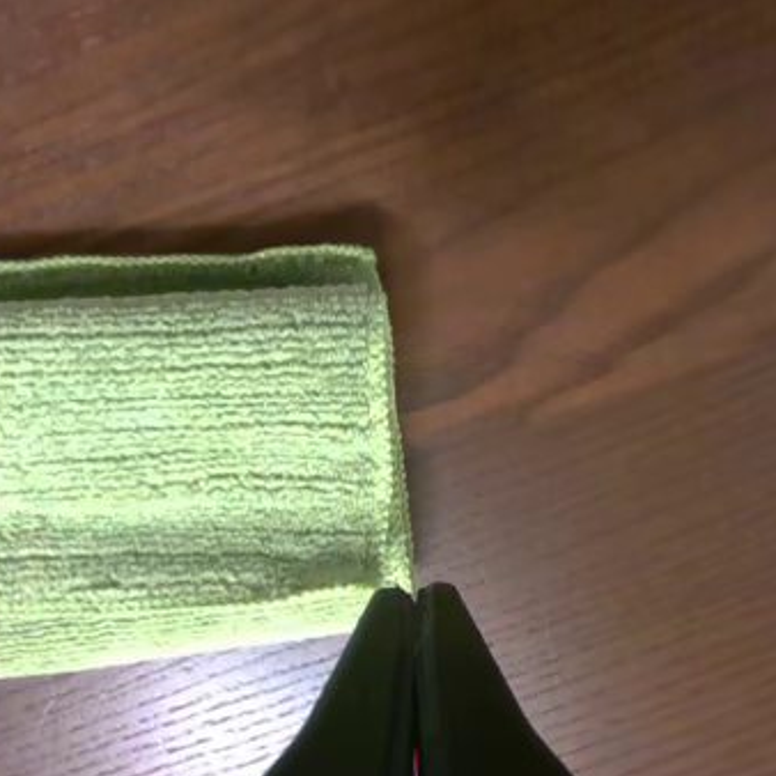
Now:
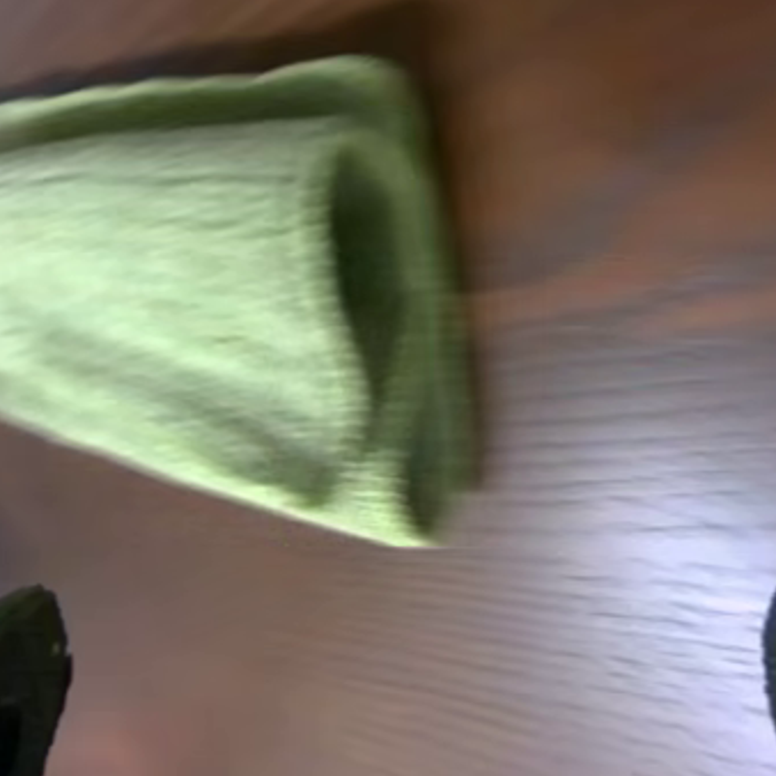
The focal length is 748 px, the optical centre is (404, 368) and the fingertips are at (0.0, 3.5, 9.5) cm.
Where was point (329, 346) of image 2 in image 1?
[375, 451]
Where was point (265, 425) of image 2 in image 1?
[269, 549]
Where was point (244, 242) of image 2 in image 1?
[300, 377]
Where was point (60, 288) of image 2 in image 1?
out of view
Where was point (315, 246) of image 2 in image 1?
[381, 371]
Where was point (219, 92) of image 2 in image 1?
[201, 266]
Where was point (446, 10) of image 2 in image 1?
[388, 216]
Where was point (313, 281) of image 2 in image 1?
[373, 399]
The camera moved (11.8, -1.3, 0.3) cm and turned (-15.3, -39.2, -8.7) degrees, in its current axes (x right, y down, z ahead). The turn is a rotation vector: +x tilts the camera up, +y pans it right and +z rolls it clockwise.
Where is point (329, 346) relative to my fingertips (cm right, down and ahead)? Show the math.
In image 1: (375, 451)
Lens distortion: small
With the camera's turn undone = (375, 451) rotated by (15.3, 39.2, 8.7) degrees = (972, 278)
Shift in x = 972 − 329 = 643 px
Pixels from centre = 972 − 404 = 568 px
Depth = (focal length × move right − pixels from centre × move ahead) ÷ shift = (748 × 11.8 − 568 × 0.3) ÷ 643 = (8826.4 − 170.4) ÷ 643 = 8656 ÷ 643 = 13.5 cm
Right of the camera = (x − centre x) × depth ÷ focal length = (329 − 404) × 13.5 ÷ 748 = -1.4 cm
Down from the camera = (y − centre y) × depth ÷ focal length = (346 − 368) × 13.5 ÷ 748 = -0.4 cm
From the fingertips = (right, down, depth) − fingertips = (-1.4, -0.4, 13.5) − (0.0, 3.5, 9.5) = (-1.4, -3.9, 4.0) cm
If I closed now, would that point be between the fingertips? no
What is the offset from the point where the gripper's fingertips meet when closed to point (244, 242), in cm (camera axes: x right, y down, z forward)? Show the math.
In image 1: (300, 377)
Lens distortion: small
With the camera's turn undone = (300, 377) rotated by (15.3, 39.2, 8.7) degrees = (885, 176)
Shift in x = 885 − 244 = 641 px
Pixels from centre = 885 − 404 = 481 px
Depth = (focal length × move right − pixels from centre × move ahead) ÷ shift = (748 × 11.8 − 481 × 0.3) ÷ 641 = (8826.4 − 144.3) ÷ 641 = 8682.1 ÷ 641 = 13.5 cm
Right of the camera = (x − centre x) × depth ÷ focal length = (244 − 404) × 13.5 ÷ 748 = -2.9 cm
Down from the camera = (y − centre y) × depth ÷ focal length = (242 − 368) × 13.5 ÷ 748 = -2.3 cm
From the fingertips = (right, down, depth) − fingertips = (-2.9, -2.3, 13.5) − (0.0, 3.5, 9.5) = (-2.9, -5.8, 4.0) cm
If I closed now, would that point be between the fingertips? no
